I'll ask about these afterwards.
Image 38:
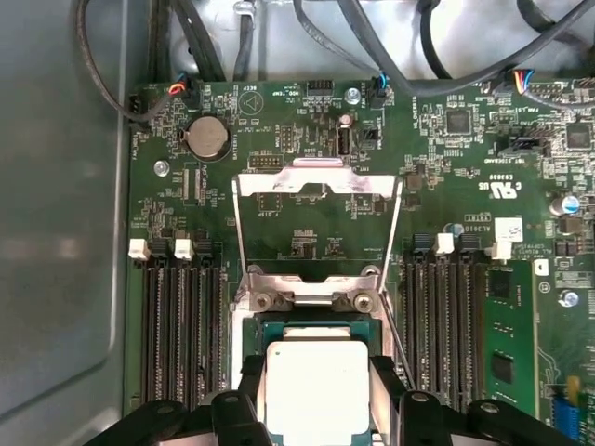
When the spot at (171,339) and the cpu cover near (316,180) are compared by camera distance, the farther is the spot at (171,339).
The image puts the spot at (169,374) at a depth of 173 mm.
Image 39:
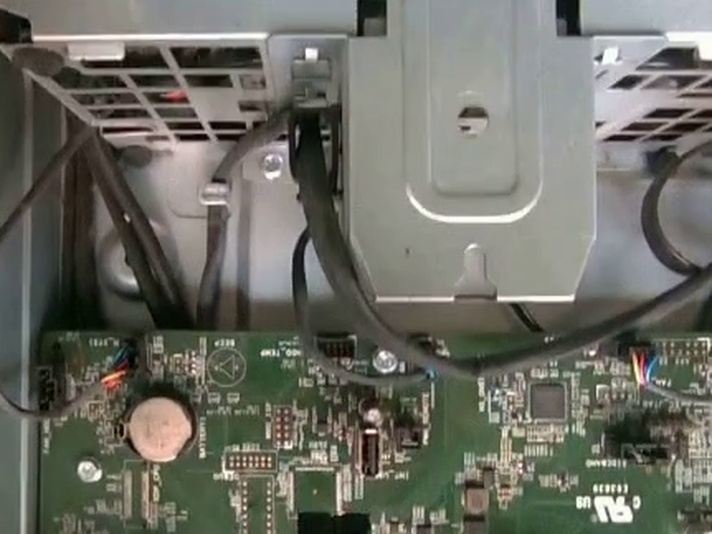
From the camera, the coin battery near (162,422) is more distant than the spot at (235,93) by 29 mm.
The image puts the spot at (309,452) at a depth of 206 mm.
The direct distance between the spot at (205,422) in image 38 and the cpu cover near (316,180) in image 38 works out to 85 mm.
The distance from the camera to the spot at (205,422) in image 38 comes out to 103 mm.
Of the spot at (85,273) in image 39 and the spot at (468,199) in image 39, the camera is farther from the spot at (85,273) in image 39.
